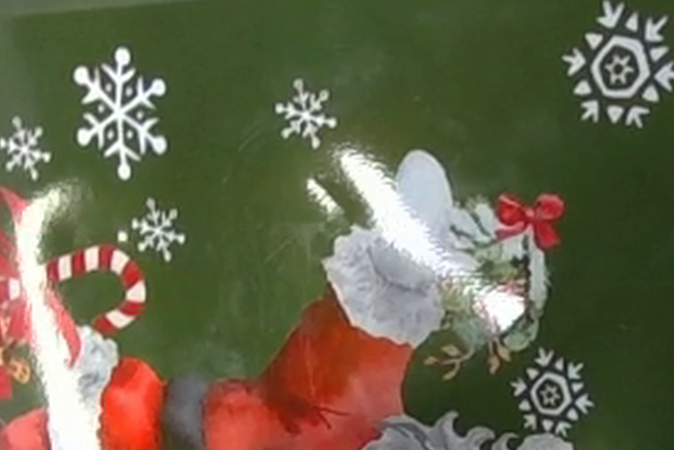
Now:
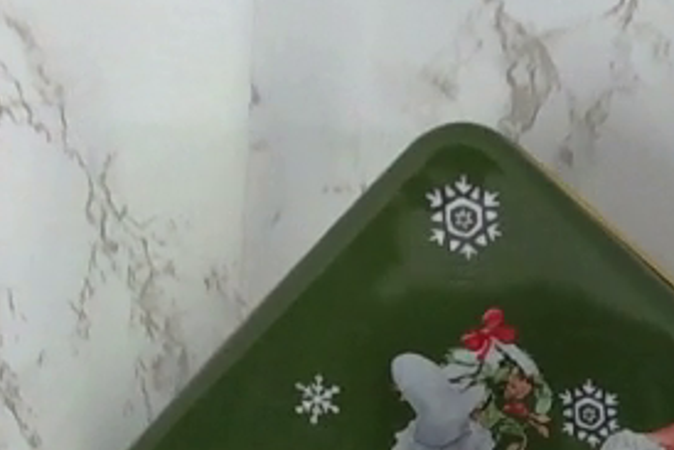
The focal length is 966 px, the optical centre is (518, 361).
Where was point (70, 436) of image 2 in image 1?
hidden
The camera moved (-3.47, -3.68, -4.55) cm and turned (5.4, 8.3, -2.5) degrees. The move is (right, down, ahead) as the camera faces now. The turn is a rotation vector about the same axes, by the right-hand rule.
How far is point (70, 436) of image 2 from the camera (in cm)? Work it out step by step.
In image 1: hidden, so can't triangulate
Depth ~ 26.4 cm
